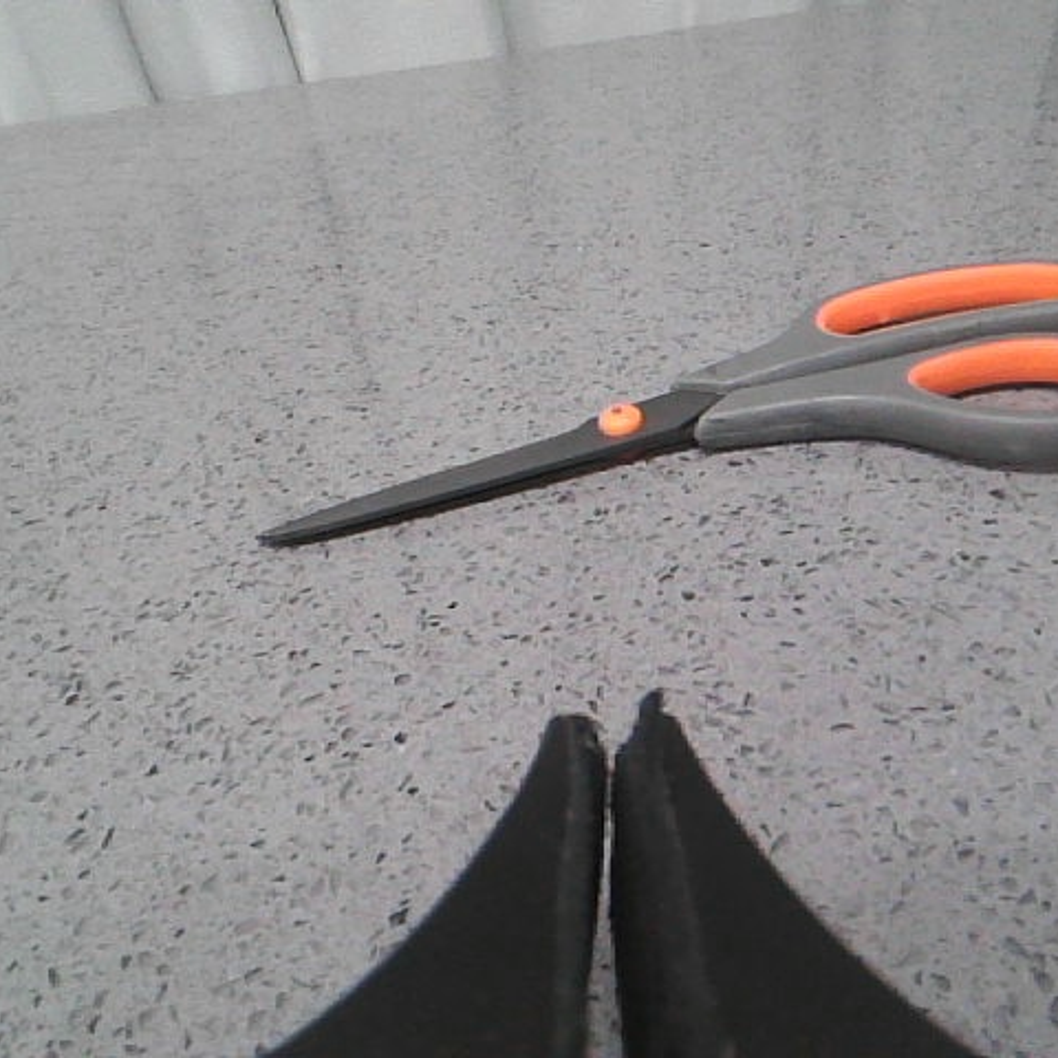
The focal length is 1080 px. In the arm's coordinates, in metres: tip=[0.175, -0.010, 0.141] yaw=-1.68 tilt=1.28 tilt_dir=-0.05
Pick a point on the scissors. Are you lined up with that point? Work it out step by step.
Scissors: pixel (878, 362)
Where the gripper would land if lowered straight down: (660, 993)
Offset right in the picture ≈ 0.055 m
Offset up in the picture ≈ 0.141 m
Picture right, in the arm's axes = (cos(yaw), sin(yaw)) = (cos(-1.68), sin(-1.68)) = (-0.109, -0.994)
Picture up, in the arm's axes = (-sin(yaw), cos(yaw)) = (0.994, -0.109)
Move = offset right × picture right + offset up × picture up = 0.055 × (-0.109, -0.994) + 0.141 × (0.994, -0.109) = (0.134, -0.070) m
Goal = tip + move = (0.175, -0.010) + (0.134, -0.070) = (0.309, -0.080) m
Length of the move = √(0.134² + (-0.070)²) = 0.151 m
Lined up (within 0.02 m)? 0.151 ≥ 0.02, so no
